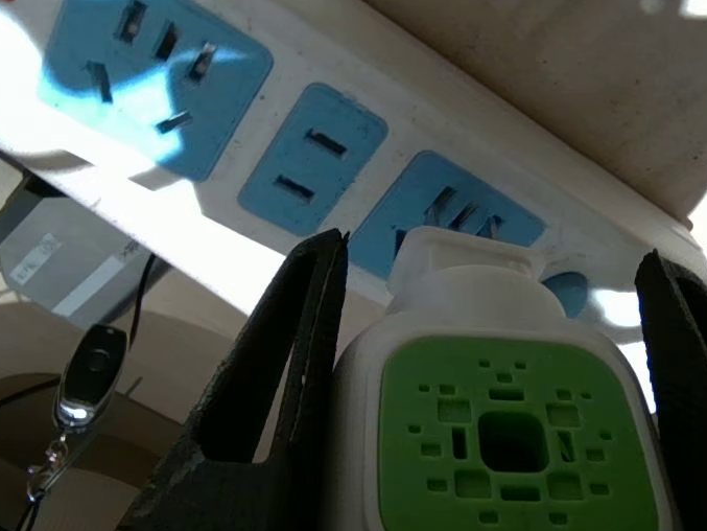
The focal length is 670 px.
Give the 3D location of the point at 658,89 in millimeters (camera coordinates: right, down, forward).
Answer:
(75, -44, 158)

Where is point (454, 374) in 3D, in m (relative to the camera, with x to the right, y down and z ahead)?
(0.013, 0.014, 0.085)

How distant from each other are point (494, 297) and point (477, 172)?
0.063 metres

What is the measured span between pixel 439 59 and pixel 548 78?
27 mm

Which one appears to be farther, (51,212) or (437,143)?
(51,212)

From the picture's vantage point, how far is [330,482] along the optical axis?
3.18 inches

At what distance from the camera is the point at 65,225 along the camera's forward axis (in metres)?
0.870

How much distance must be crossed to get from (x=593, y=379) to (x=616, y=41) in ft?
0.333

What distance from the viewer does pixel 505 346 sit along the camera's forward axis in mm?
88

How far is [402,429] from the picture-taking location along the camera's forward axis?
80 mm

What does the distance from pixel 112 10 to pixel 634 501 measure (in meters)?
0.140

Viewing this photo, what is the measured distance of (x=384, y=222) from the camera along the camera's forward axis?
169 mm

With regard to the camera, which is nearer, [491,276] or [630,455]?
[630,455]

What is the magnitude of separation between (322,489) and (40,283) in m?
0.942

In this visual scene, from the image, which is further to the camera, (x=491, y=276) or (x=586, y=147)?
(x=586, y=147)

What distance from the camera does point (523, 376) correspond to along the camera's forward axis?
0.085 metres

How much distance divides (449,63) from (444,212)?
0.036 m

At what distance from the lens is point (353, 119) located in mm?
156

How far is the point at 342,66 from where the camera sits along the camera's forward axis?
0.493ft

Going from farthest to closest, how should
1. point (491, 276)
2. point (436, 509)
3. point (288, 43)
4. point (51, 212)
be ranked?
point (51, 212) > point (288, 43) > point (491, 276) > point (436, 509)

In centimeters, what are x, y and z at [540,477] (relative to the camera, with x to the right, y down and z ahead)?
(2.2, 2.5, 7.6)

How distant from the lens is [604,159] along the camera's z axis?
0.172 metres

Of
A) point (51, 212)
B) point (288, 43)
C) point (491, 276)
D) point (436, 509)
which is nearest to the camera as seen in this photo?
point (436, 509)
